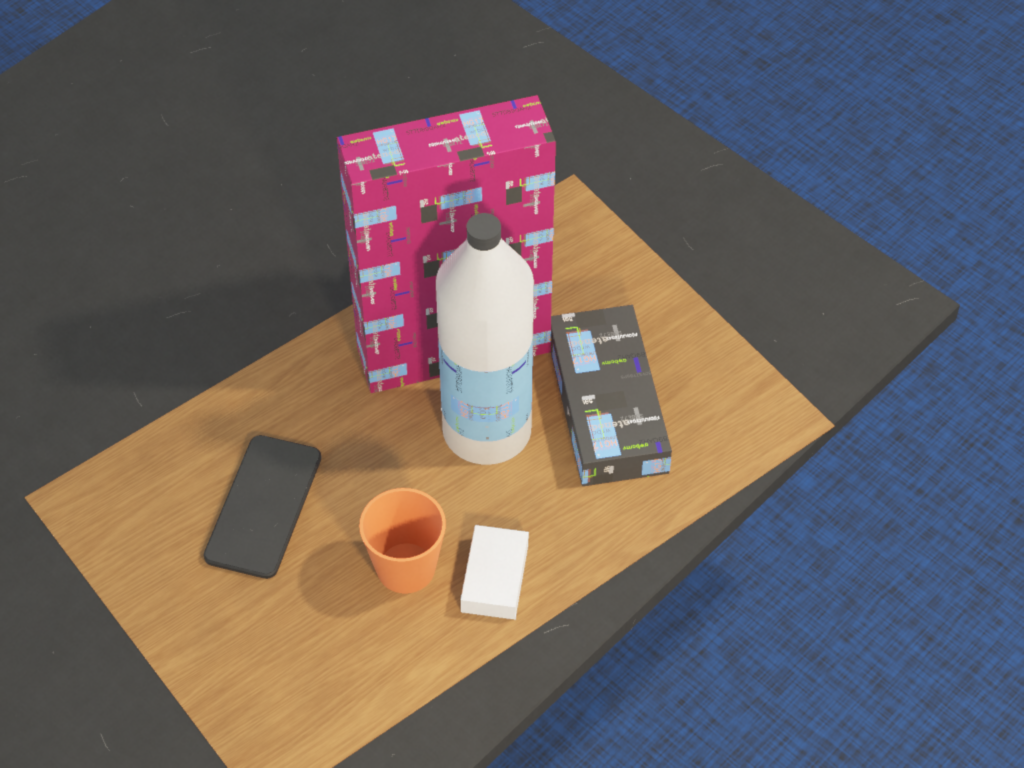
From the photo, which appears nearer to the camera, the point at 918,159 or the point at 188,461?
the point at 188,461

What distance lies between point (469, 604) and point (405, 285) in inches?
12.04

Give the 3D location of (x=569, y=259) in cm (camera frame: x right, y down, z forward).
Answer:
(6.0, -13.1, 224.8)

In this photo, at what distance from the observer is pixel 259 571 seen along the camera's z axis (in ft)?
6.621

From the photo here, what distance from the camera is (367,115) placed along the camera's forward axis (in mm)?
2367

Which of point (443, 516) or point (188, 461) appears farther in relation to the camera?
point (188, 461)

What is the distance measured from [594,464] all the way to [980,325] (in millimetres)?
1221

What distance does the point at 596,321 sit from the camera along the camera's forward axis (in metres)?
2.148

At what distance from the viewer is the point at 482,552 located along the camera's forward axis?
2011 millimetres

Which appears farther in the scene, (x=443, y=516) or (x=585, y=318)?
(x=585, y=318)

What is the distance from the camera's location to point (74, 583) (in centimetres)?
202.1

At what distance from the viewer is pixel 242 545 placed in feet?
6.675

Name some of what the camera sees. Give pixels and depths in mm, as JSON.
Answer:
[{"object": "box", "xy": [494, 572], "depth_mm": 1999}, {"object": "cup", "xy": [403, 537], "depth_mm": 2034}]

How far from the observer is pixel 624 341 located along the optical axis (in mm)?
2133

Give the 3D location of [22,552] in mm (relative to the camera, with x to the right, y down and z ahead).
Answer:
(-466, 160, 2041)

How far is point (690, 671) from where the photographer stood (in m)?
2.778

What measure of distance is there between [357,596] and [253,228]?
46.7 cm

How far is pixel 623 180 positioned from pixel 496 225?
0.468 m
